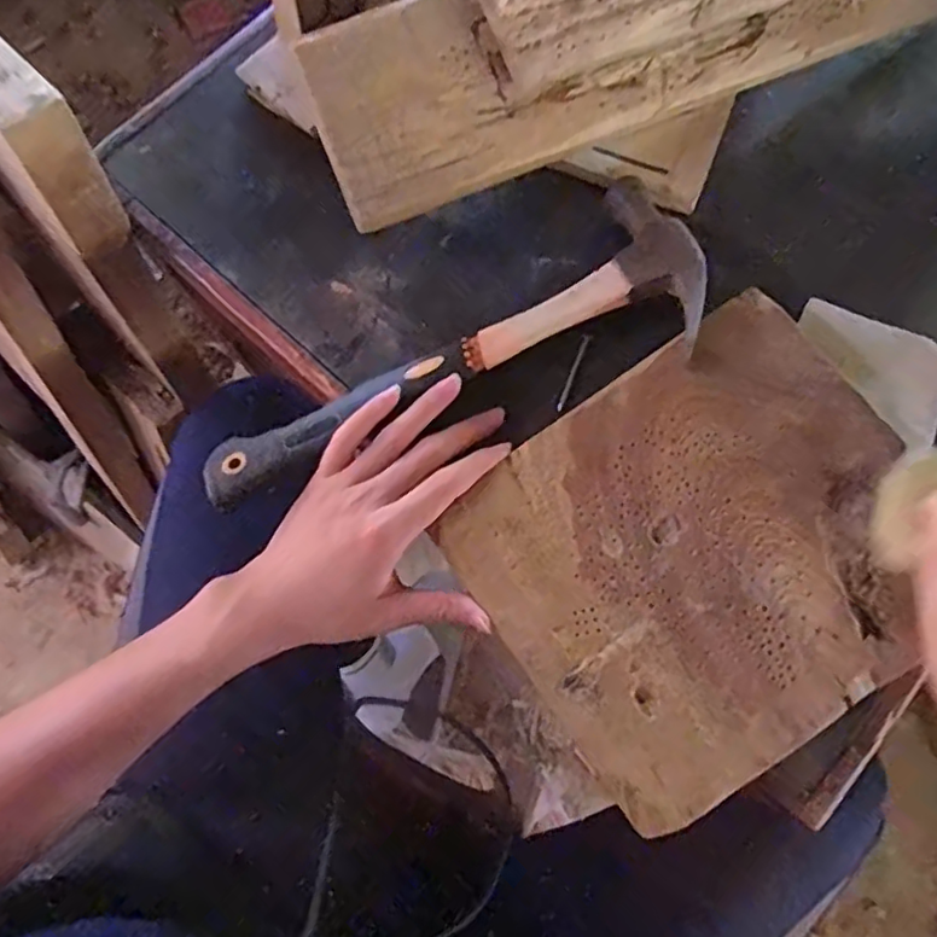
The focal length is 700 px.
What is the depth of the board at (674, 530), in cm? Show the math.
Edge pixels: (535, 690), (896, 436)
Actual size parallel to the image plane ≈ 25.4 cm
Size in pixels = sqrt((896 - 535)^2 + (690 - 436)^2) = 441 px
Distance = focal length * actual size / size in pixels = 700 * 25.4 / 441 = 40.3 cm
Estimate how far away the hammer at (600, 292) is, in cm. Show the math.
Edge pixels: (215, 506), (659, 212)
Actual size parallel to the image plane ≈ 33.3 cm
Size in pixels = sqrt((659 - 215)^2 + (506 - 212)^2) = 533 px
Distance = focal length * actual size / size in pixels = 700 * 33.3 / 533 = 43.7 cm
